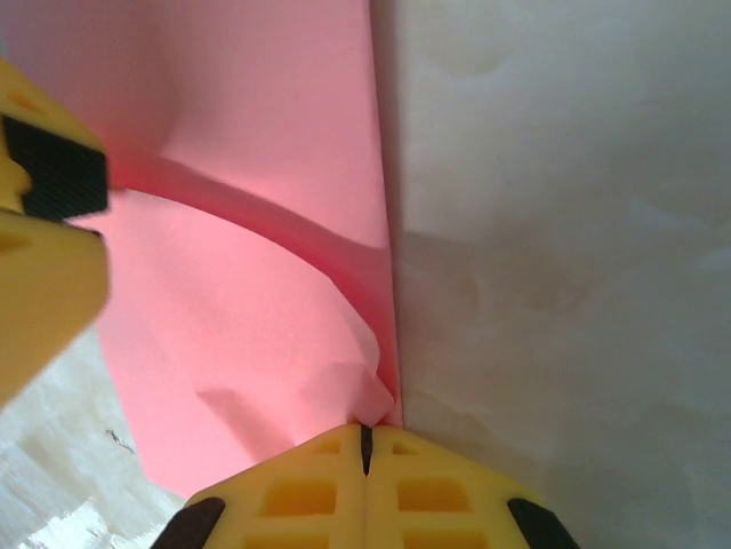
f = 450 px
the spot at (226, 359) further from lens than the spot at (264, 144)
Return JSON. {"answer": true}
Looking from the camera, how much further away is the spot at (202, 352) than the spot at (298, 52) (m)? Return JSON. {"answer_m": 0.039}
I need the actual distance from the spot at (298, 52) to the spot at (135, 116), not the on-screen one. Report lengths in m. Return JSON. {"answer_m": 0.044}
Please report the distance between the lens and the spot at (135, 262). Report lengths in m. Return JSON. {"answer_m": 0.109}
